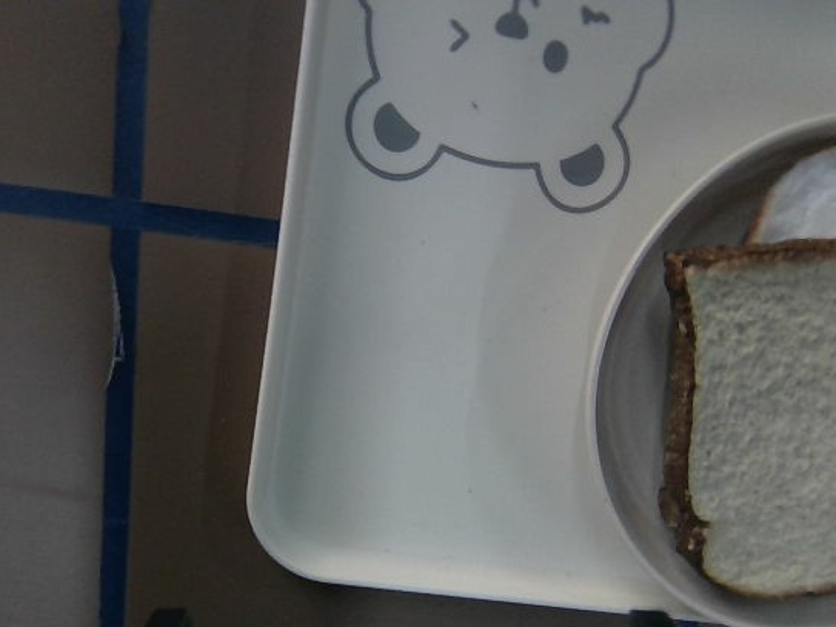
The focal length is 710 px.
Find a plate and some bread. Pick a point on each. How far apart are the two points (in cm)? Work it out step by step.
Plate: at (627, 416), depth ~ 27.8 cm
Bread: at (759, 416), depth ~ 25.0 cm
Difference in the image plane ~ 3.6 cm
Depth difference = 27.8 - 25.0 = 2.8 cm
Distance = sqrt(difference in the image plane**2 + depth difference**2) = sqrt(3.6**2 + 2.8**2) = 4.6 cm
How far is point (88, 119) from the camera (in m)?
0.245
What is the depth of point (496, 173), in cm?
25.8
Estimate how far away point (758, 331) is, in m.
0.243
